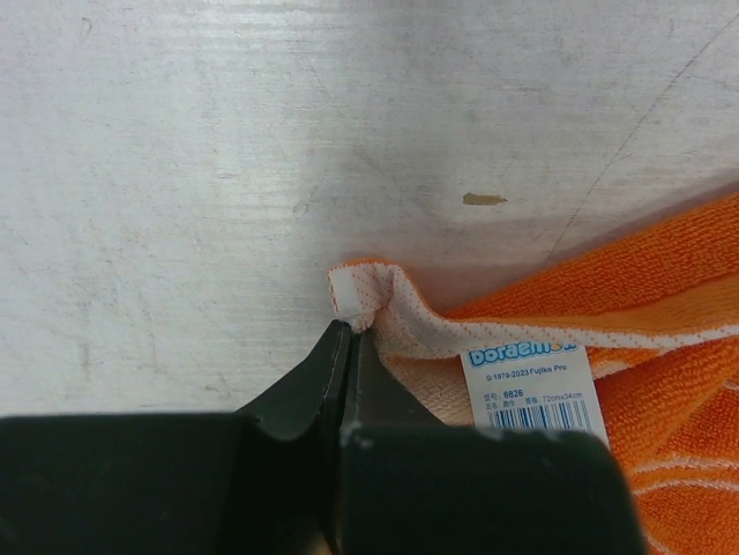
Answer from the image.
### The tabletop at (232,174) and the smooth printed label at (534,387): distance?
4.2 in

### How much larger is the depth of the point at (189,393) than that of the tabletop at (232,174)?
1.8 in

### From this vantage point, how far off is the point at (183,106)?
4.9 in

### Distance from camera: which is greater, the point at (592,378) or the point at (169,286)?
the point at (169,286)

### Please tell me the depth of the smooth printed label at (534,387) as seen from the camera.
5.0 in

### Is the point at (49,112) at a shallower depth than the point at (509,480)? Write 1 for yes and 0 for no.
0

